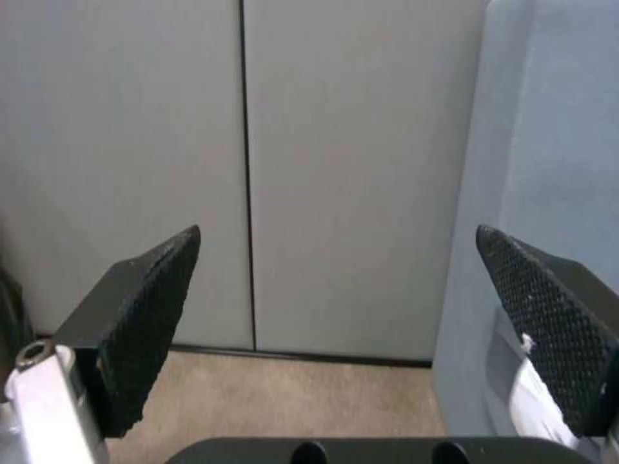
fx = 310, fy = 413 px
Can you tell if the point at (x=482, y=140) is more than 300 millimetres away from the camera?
Yes.

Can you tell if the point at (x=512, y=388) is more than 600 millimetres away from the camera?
No.

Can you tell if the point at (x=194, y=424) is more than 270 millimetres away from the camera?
Yes.

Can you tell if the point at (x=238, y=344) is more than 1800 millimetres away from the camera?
No.

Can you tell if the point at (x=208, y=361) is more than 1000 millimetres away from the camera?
No.

